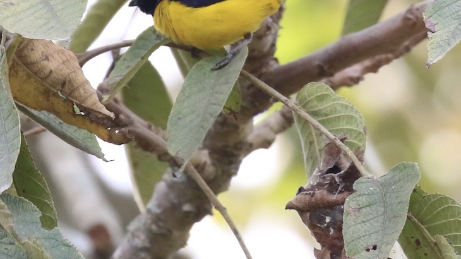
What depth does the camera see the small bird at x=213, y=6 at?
73.2cm.
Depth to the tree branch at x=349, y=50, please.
63.7cm.
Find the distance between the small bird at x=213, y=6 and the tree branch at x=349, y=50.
12.1cm.
